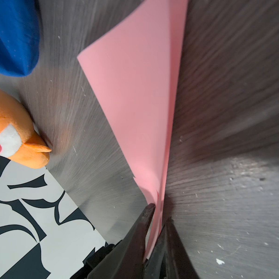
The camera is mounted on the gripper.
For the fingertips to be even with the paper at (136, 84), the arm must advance 39mm.
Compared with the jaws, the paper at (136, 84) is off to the left.
